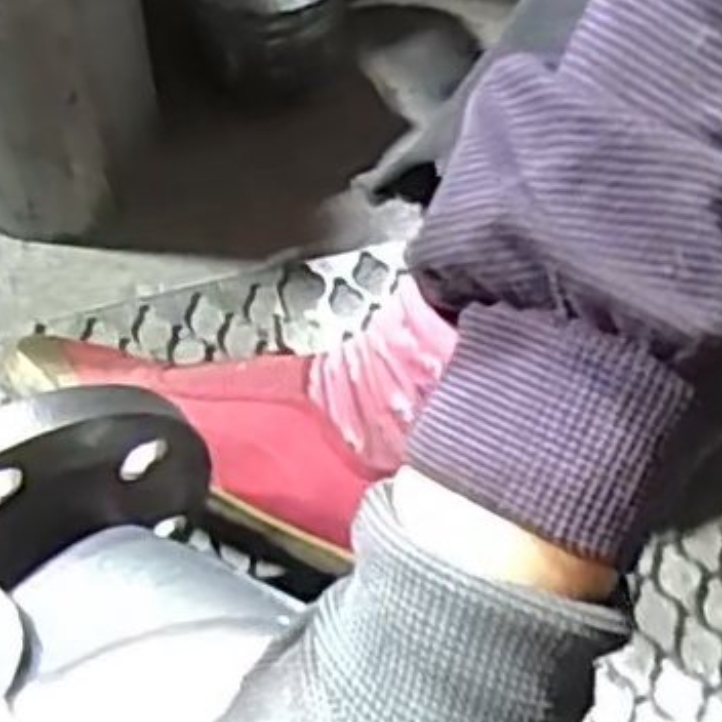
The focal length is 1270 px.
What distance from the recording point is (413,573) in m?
0.249

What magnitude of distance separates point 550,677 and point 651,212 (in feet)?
0.289

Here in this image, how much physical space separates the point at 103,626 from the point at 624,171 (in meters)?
0.205

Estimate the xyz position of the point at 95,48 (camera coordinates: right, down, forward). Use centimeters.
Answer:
(-11.4, -13.4, 53.1)

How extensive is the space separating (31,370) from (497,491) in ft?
1.022

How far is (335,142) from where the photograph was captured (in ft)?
2.176

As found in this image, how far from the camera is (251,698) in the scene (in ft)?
0.926

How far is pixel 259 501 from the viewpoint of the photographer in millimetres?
512

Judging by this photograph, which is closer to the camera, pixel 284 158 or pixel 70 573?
pixel 70 573

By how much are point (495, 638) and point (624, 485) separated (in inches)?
1.47

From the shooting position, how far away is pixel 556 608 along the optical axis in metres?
0.242

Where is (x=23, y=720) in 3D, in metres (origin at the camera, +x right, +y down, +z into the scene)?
(-0.091, 0.097, 0.339)

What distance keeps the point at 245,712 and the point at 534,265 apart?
0.118 meters

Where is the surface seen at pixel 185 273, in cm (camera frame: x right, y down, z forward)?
(-8.8, -4.4, 62.9)

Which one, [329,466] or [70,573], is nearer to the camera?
[70,573]

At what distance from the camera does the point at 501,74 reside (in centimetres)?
27.3

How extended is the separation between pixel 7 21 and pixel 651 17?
12.76 inches

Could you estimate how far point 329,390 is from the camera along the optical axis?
0.512 meters

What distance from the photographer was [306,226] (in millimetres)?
646

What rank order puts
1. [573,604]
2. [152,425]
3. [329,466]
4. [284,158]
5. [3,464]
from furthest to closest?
1. [284,158]
2. [329,466]
3. [152,425]
4. [3,464]
5. [573,604]

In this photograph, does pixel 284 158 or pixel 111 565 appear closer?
pixel 111 565

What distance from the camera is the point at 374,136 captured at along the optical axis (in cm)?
66.8

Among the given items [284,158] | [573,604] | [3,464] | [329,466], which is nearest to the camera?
[573,604]
